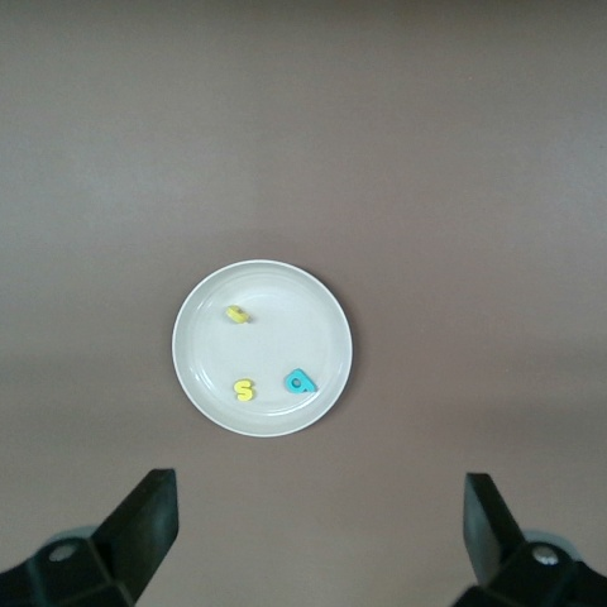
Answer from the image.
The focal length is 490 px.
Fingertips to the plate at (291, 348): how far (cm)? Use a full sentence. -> The separation between the fingertips and the plate measures 40.0 centimetres.
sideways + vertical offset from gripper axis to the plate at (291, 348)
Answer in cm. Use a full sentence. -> The in-plane displacement from the gripper axis to the plate at (291, 348) amounts to 6.0 centimetres to the left and 3.5 centimetres down.
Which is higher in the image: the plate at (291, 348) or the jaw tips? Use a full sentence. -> In the image, the plate at (291, 348) appears higher than the jaw tips.
